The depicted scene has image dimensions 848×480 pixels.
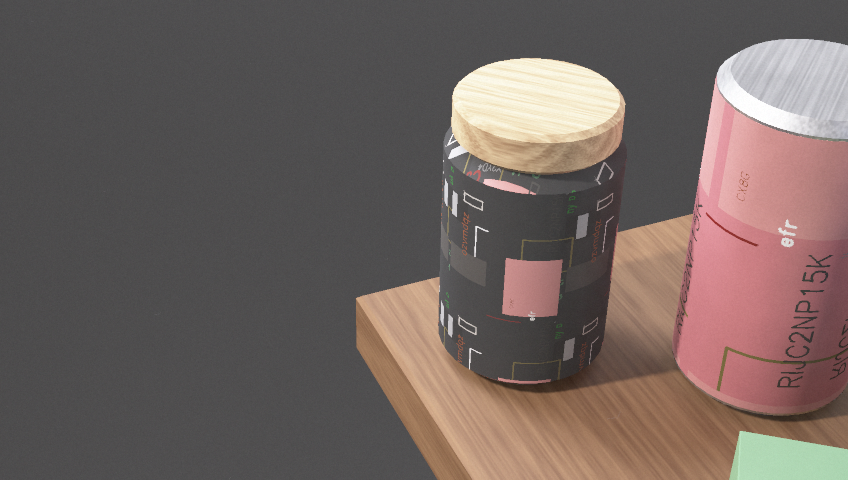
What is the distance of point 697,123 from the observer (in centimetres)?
195.1

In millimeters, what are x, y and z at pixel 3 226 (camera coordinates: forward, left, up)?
(1684, 569, 18)

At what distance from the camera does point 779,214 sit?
0.40 meters

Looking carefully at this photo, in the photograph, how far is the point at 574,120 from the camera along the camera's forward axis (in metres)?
0.41

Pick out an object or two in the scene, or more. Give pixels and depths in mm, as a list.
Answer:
- can (771, 234): 406 mm

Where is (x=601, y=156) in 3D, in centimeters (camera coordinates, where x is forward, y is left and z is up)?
(41.2, -5.9, 2.8)

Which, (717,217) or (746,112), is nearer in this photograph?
(746,112)

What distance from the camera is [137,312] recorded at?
153.4 cm

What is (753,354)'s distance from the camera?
43.3 centimetres

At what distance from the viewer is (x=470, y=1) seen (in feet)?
7.61

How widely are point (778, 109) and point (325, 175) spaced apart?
1441 mm

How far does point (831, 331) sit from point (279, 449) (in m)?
0.98

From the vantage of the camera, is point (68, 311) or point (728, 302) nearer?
point (728, 302)

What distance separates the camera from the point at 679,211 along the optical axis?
5.717 feet

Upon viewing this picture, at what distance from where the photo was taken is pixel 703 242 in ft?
1.42

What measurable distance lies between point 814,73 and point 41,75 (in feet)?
5.96

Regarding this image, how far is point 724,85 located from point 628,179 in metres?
1.42

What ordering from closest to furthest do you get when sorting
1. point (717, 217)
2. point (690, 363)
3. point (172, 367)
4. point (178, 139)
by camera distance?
1. point (717, 217)
2. point (690, 363)
3. point (172, 367)
4. point (178, 139)
